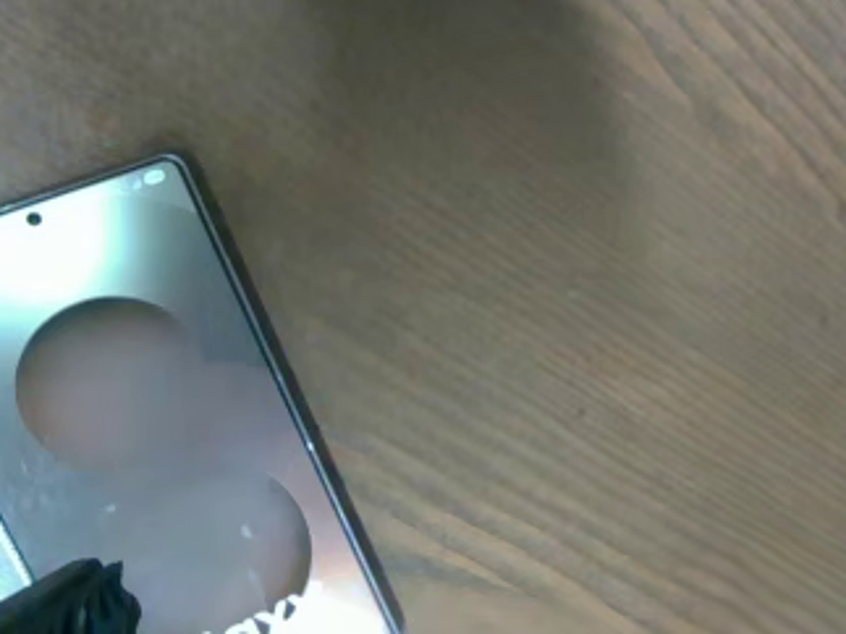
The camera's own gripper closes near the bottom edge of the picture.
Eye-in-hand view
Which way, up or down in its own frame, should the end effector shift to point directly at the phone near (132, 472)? It's down in the gripper's frame.
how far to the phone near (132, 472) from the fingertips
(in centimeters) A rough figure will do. The fingertips are 18cm from the phone near (132, 472).
